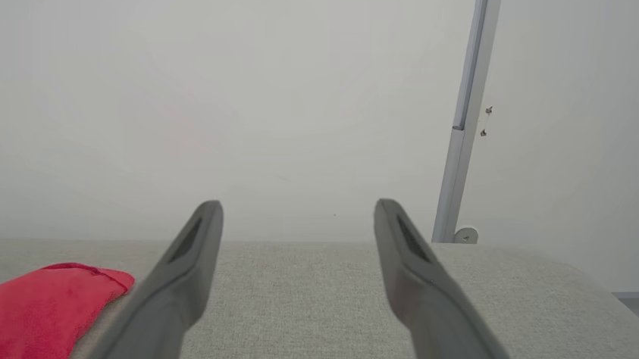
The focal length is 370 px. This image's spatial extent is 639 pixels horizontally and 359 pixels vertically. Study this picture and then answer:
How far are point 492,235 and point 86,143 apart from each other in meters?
0.688

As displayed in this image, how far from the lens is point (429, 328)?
0.077 m

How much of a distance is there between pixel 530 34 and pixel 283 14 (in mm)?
364

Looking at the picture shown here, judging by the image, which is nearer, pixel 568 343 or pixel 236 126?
pixel 568 343

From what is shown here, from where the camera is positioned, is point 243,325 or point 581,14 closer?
point 243,325

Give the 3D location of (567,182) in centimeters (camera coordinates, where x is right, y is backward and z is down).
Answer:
(42.2, -67.4, 0.3)

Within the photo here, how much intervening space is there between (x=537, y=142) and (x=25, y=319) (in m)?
0.698

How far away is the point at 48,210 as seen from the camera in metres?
0.566

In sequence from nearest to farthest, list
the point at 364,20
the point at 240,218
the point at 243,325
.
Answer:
the point at 243,325 < the point at 364,20 < the point at 240,218

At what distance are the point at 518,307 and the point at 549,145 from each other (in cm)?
36.1

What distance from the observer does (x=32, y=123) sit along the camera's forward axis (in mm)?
505

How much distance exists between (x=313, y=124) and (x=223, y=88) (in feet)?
0.462

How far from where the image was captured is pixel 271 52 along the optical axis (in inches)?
19.83

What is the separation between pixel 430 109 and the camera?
570mm

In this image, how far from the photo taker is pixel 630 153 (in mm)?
665

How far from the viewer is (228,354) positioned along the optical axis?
0.299 m

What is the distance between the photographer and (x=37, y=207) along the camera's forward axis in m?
0.561

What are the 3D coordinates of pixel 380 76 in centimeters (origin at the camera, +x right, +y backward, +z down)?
(8.8, -53.9, -14.9)

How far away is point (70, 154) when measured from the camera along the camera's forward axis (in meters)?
0.531

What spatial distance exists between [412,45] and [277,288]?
37.2 cm

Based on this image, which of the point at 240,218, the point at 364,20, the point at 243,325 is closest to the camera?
the point at 243,325

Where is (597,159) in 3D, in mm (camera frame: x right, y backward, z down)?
(468, -663, -35)
